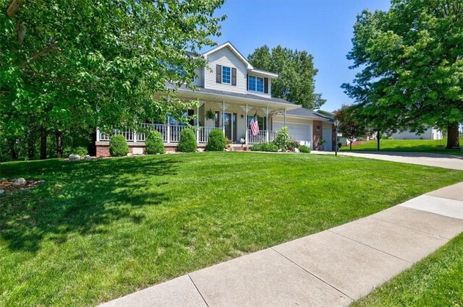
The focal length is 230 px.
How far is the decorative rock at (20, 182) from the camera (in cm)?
520.3
